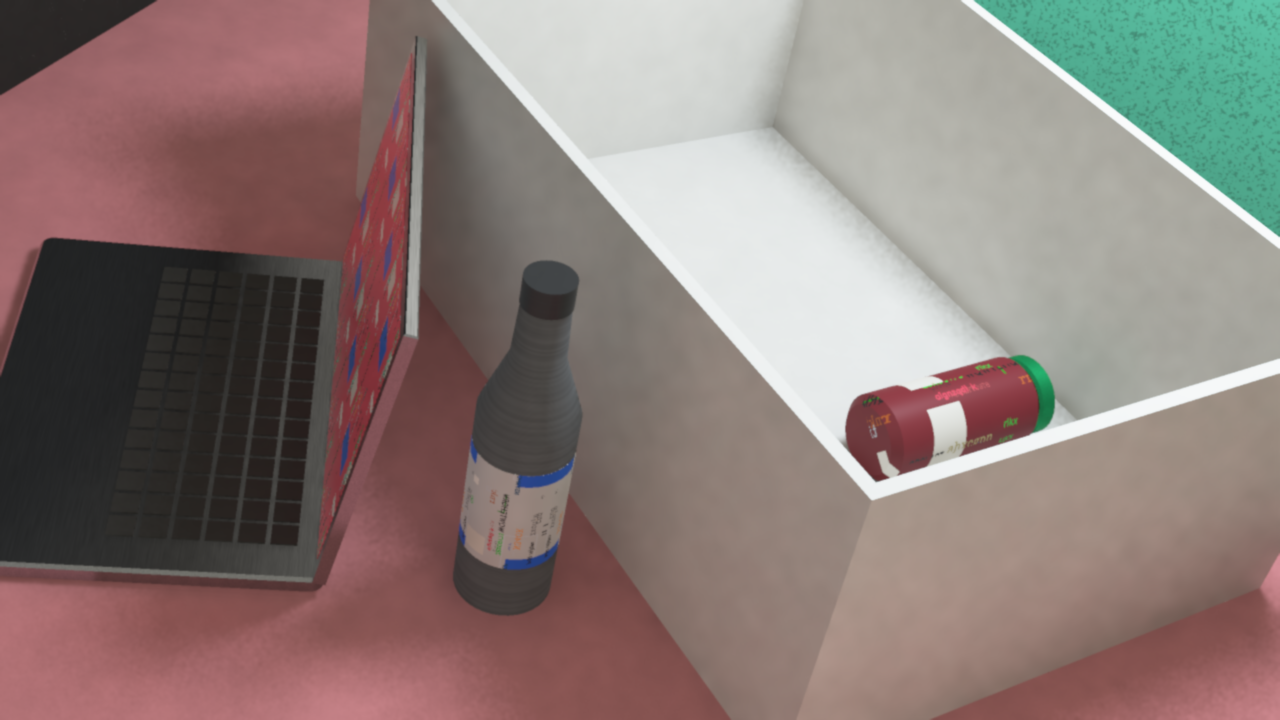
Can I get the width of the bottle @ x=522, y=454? 5.8 centimetres.
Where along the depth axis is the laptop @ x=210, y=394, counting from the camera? 111.1 centimetres.
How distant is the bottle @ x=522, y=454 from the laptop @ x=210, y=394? 27.6 centimetres.
